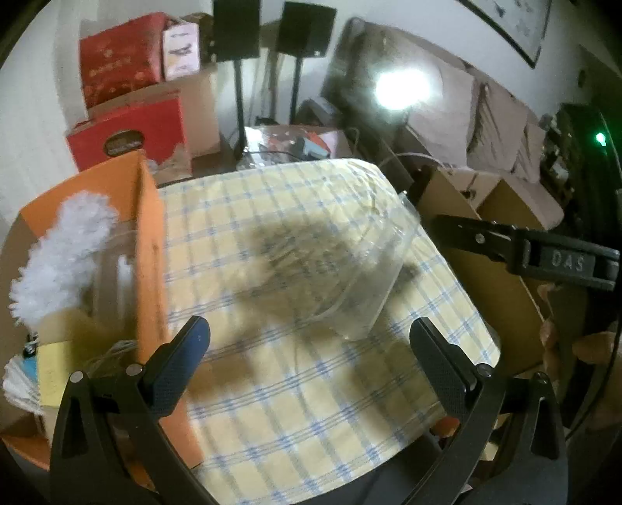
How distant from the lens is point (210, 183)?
0.323m

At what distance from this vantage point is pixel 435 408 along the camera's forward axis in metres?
0.184

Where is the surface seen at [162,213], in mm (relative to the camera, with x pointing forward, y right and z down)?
(267, -195, -53)

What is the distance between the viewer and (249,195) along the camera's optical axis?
32.0 centimetres

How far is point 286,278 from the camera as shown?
25.4cm

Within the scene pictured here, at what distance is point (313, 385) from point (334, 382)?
0.020 meters

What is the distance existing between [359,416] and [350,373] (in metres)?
0.044

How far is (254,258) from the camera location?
0.263 metres

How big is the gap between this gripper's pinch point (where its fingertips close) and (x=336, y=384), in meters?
0.111

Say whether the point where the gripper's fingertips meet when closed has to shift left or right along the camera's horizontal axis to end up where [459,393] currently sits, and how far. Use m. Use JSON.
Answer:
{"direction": "right", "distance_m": 0.049}

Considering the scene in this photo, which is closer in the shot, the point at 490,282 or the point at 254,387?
the point at 254,387

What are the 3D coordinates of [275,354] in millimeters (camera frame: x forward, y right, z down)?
(206, -32, 94)

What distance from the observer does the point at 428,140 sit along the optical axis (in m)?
0.843

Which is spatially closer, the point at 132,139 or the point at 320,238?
the point at 320,238

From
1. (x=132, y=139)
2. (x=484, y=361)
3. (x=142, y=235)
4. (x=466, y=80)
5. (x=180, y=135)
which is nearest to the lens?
(x=142, y=235)

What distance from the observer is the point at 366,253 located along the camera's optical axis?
0.290 meters

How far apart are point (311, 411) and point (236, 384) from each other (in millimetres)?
71

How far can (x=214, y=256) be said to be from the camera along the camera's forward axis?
0.841 ft

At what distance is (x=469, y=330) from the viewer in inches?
9.55

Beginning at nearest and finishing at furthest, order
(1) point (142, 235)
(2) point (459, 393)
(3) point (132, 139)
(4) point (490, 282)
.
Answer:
(2) point (459, 393), (1) point (142, 235), (4) point (490, 282), (3) point (132, 139)

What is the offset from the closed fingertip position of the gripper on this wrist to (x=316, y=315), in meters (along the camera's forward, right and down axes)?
(0.104, 0.006, 0.028)

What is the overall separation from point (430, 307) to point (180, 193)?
37.1cm

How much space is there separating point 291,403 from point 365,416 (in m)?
0.070

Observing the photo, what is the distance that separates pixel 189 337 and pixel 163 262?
19.8 centimetres

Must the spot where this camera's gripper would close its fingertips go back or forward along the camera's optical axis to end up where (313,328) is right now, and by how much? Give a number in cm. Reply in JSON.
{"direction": "forward", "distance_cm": 9.5}

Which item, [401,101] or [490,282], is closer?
[490,282]

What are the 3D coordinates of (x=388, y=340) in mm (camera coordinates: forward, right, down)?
(227, 82, 91)
